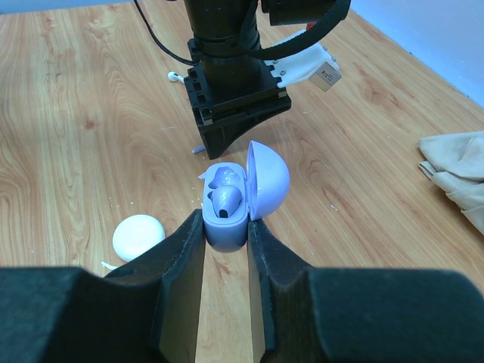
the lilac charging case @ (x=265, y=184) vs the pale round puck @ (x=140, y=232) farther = pale round puck
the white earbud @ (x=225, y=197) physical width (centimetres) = 1.4
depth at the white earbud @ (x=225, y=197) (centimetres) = 12.8
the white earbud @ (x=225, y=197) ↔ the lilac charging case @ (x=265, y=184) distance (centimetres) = 1.8
